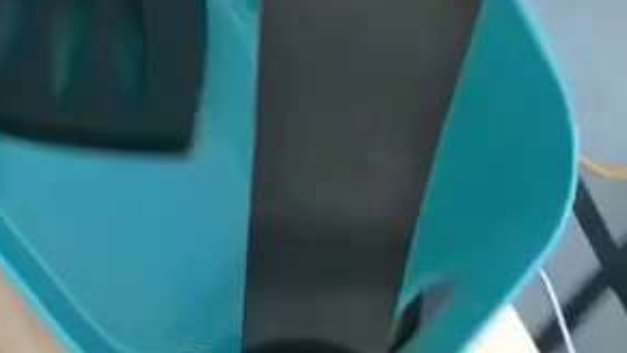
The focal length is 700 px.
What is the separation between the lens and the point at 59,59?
0.895 feet

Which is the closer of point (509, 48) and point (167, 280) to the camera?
point (509, 48)

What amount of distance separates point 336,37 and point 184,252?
243 mm

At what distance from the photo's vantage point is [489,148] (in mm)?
273

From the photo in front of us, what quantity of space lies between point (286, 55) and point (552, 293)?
1.667 meters

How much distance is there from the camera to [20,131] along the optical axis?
0.877ft

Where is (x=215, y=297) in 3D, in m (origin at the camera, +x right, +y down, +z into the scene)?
(-0.044, 0.053, 0.302)

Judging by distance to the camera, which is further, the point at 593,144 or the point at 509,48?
the point at 593,144

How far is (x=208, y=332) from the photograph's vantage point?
297 millimetres

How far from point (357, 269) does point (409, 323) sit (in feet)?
0.568

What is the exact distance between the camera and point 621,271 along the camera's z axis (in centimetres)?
175.9

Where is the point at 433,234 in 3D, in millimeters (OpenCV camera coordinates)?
(47, 24, 284)

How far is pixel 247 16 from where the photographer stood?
0.322 meters

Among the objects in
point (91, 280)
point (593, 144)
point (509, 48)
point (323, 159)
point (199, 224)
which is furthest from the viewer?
point (593, 144)

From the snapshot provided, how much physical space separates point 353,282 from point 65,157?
0.747ft

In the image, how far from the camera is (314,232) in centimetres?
7.9

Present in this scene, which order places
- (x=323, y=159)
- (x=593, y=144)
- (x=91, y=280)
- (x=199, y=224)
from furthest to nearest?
1. (x=593, y=144)
2. (x=199, y=224)
3. (x=91, y=280)
4. (x=323, y=159)

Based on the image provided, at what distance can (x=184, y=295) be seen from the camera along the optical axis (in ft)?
0.973

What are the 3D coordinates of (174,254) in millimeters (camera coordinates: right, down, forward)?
(-61, 34, 299)

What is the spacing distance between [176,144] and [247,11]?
0.069 metres

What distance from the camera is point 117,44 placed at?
0.284 m

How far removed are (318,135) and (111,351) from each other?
0.751ft

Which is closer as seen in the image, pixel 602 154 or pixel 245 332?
pixel 245 332
